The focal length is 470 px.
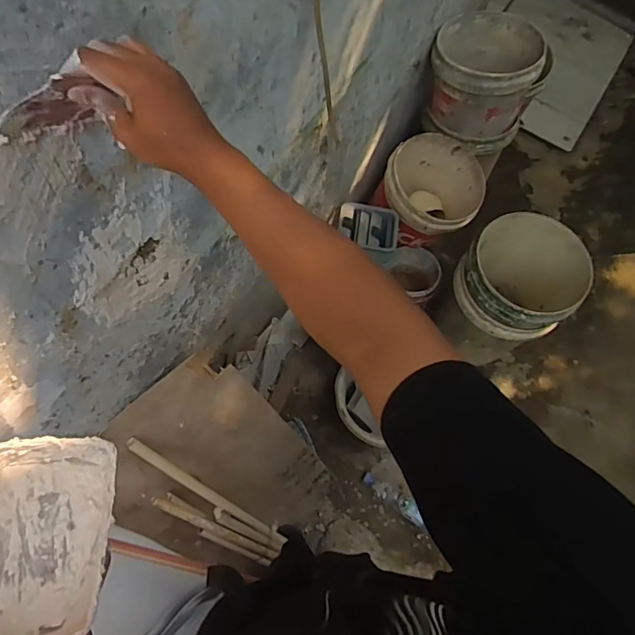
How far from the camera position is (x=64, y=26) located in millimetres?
409

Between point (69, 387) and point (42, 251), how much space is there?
28.2 centimetres

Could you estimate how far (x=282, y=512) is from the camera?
4.509 feet

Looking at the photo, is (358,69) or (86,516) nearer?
(86,516)

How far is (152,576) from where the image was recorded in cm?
124.9

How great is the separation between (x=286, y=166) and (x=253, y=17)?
0.374 meters

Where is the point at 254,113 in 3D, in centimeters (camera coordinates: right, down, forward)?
(-10.2, -33.4, 76.9)

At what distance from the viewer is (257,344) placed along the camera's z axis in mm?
1485

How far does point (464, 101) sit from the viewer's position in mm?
1504

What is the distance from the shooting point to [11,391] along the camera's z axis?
24.16 inches

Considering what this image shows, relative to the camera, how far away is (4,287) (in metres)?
0.510

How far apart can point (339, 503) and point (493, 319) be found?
742 millimetres

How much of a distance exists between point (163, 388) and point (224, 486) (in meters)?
0.383

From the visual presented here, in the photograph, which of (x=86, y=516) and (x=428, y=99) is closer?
(x=86, y=516)

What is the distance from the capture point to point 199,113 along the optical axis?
417mm

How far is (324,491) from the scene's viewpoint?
1432mm

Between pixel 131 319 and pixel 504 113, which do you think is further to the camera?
pixel 504 113

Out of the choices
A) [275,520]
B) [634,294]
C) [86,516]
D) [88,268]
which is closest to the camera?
[86,516]

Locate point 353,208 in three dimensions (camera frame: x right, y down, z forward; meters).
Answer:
(0.114, -0.349, 1.506)

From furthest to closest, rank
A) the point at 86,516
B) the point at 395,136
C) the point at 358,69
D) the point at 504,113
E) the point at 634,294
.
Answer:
the point at 634,294, the point at 395,136, the point at 504,113, the point at 358,69, the point at 86,516

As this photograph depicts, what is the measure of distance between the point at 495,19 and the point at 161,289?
145.0 cm

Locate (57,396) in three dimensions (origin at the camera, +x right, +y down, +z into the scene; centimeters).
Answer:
(-39.8, 12.1, 72.0)

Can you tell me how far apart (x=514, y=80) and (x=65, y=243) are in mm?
1366
